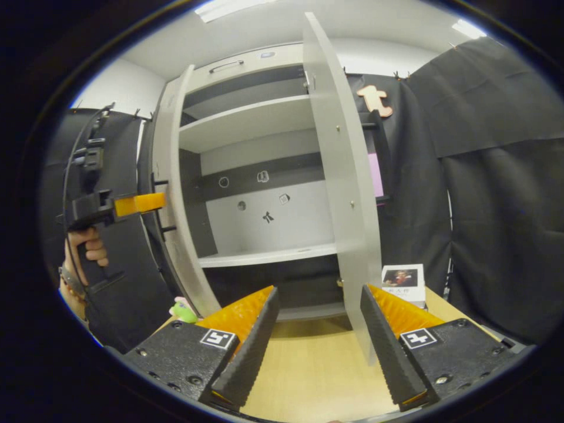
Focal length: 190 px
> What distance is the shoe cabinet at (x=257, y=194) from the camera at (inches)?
26.7in from the camera.
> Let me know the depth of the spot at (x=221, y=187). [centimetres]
It's roughly 69.5cm from the lens.
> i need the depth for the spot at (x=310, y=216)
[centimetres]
I'd say 65.5cm.
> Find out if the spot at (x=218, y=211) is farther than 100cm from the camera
nope
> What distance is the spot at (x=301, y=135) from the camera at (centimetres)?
Estimated at 62.1cm.
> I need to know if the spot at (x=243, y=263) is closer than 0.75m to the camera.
yep
